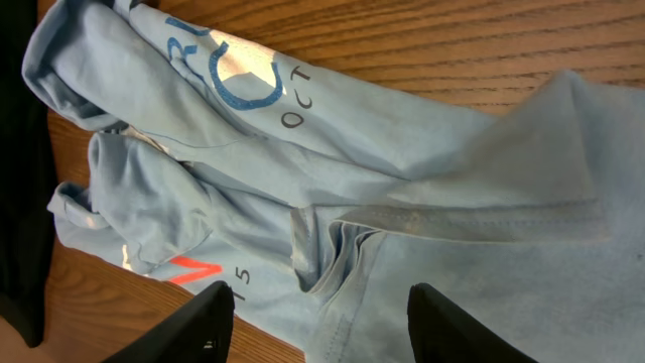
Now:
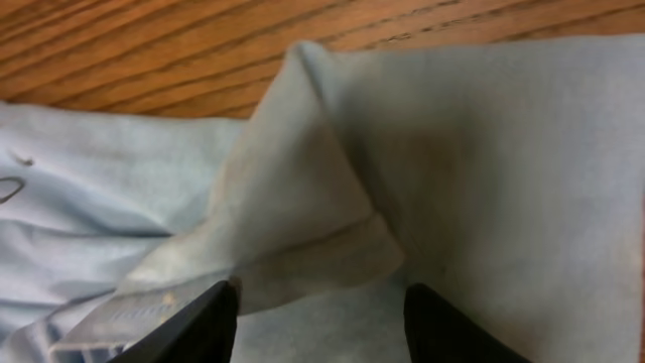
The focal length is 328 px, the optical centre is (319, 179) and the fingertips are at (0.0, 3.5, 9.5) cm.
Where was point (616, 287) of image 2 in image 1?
out of view
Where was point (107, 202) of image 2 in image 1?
[361, 145]
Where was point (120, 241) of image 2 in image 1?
[373, 173]
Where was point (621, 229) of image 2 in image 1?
out of view
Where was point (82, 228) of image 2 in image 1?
[343, 158]
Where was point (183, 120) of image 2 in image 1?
[443, 103]
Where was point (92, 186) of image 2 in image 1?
[356, 132]
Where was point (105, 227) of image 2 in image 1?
[354, 161]
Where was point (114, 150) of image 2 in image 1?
[386, 112]
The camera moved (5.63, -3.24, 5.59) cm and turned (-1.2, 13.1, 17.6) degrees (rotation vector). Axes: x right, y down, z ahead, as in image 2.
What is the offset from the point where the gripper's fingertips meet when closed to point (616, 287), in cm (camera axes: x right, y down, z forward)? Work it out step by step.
In image 1: out of view, so can't triangulate
Depth: about 9.9 cm
Right of the camera: about 9.1 cm
Down from the camera: about 3.3 cm
From the fingertips = (right, down, depth) - fingertips = (9.1, 3.3, 9.9) - (0.0, 3.5, 9.5) = (9.1, -0.2, 0.4) cm
Between the fingers? no
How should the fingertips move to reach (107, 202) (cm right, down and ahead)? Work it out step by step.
In image 1: (361, 145)
Lens distortion: small
Corrected for the turn = (361, 145) rotated by (1.2, -13.1, -17.6) degrees = (273, 138)
Parallax in x = 273 - 107 = 166 px
Pixels from centre = 273 - 319 = -46 px
Depth = (focal length * move right - pixels from centre * move ahead) / parallax = (328 * 5.63 - (-46) * 5.59) / 166 = (1846.64 - (-257.14)) / 166 = 2103.78 / 166 = 12.7 cm
Right of the camera = (x - centre x) * depth / focal length = (107 - 319) * 12.7 / 328 = -8.2 cm
Down from the camera = (y - centre y) * depth / focal length = (202 - 179) * 12.7 / 328 = 0.9 cm
From the fingertips = (right, down, depth) - fingertips = (-8.2, 0.9, 12.7) - (0.0, 3.5, 9.5) = (-8.2, -2.6, 3.2) cm
Between the fingers? no
